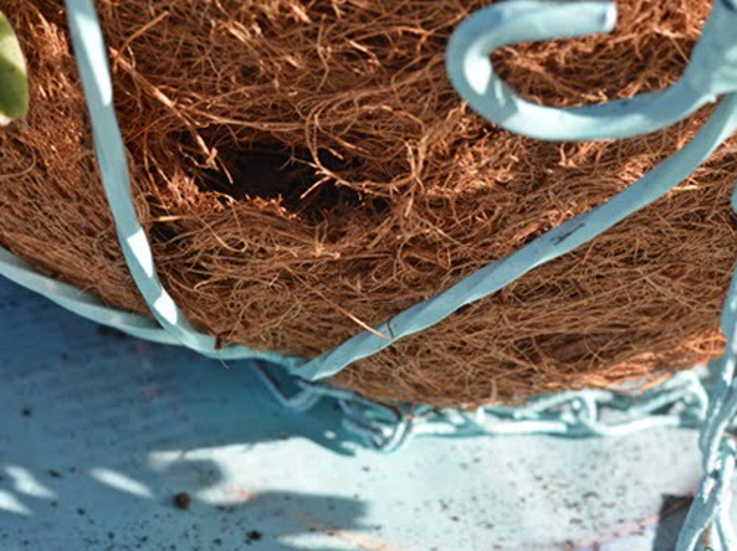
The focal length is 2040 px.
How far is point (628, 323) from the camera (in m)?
0.566
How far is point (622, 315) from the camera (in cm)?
55.9
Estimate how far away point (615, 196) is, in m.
0.500
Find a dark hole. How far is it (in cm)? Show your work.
Pixel: (281, 177)
Edge pixels: (196, 168), (383, 203)
Apparent size = sqrt((383 - 196)**2 + (203 - 168)**2) = 190 px
True size ~ 4.9 cm
Depth = focal length * true size / apparent size = 2040 * 4.9 / 190 = 52.6 cm
